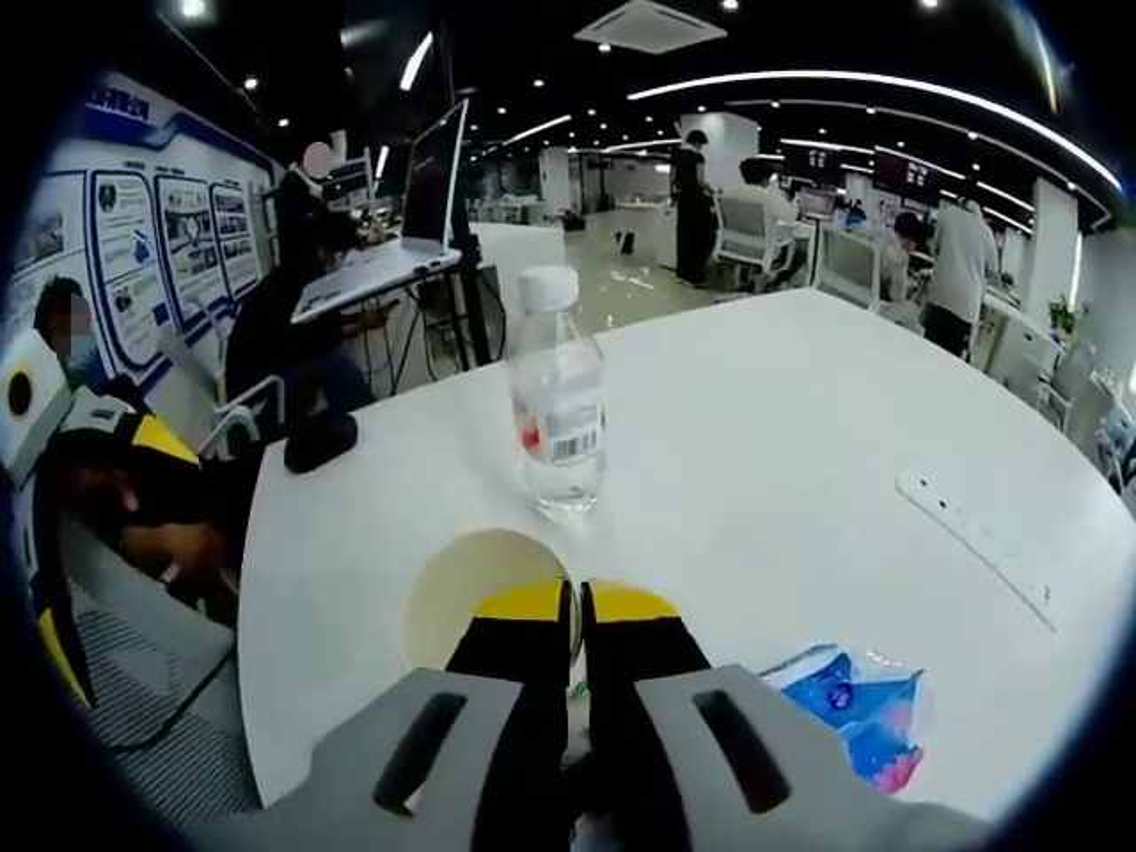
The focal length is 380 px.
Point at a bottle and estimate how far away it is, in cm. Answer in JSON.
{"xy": [554, 359], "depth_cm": 21.0}
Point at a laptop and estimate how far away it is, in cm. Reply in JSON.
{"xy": [352, 283], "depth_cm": 48.3}
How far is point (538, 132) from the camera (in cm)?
441.2
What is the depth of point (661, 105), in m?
4.05
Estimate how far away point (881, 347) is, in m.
0.53
